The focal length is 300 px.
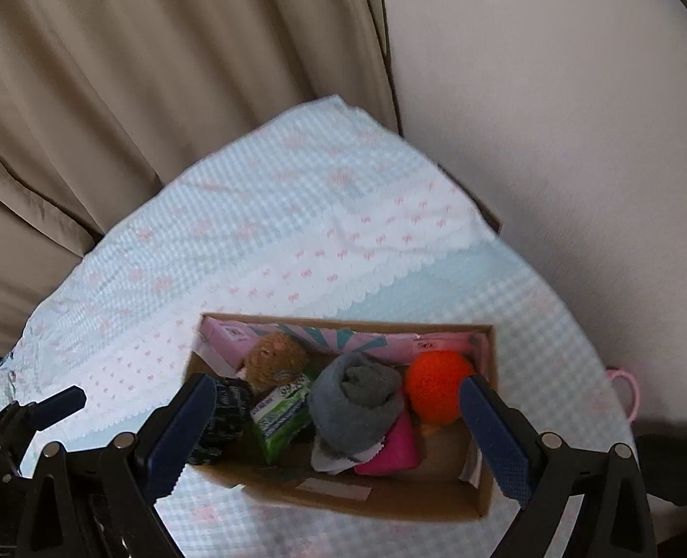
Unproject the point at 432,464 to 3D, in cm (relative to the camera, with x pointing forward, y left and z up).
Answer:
(26.5, -9.6, -19.6)

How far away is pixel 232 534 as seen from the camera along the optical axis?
270 millimetres

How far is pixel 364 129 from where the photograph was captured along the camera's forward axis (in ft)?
1.896

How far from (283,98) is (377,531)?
0.901 metres

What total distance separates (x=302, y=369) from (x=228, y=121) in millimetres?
674

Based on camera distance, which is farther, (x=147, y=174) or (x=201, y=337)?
(x=147, y=174)

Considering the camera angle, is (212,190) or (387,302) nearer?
(387,302)

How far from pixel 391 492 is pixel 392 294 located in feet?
0.785

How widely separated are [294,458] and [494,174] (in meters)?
0.607

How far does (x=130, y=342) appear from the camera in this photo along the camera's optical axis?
1.527 ft

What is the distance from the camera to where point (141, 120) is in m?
0.559

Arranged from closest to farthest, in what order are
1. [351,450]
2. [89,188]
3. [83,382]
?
[351,450]
[83,382]
[89,188]

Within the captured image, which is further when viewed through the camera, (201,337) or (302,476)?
(201,337)

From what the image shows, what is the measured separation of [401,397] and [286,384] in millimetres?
127

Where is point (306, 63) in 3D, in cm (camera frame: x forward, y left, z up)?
(65.8, 9.4, 58.4)

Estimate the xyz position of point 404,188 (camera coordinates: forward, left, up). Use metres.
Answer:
(0.475, -0.101, 0.150)

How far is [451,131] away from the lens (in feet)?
1.952

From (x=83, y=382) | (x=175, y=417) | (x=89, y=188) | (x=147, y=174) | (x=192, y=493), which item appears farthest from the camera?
(x=147, y=174)

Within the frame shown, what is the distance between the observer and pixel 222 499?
301 mm

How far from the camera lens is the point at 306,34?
57.3 cm

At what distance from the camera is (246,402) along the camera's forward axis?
29.4 cm

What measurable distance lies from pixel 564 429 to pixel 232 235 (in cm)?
59.1

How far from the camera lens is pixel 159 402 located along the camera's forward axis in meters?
0.395
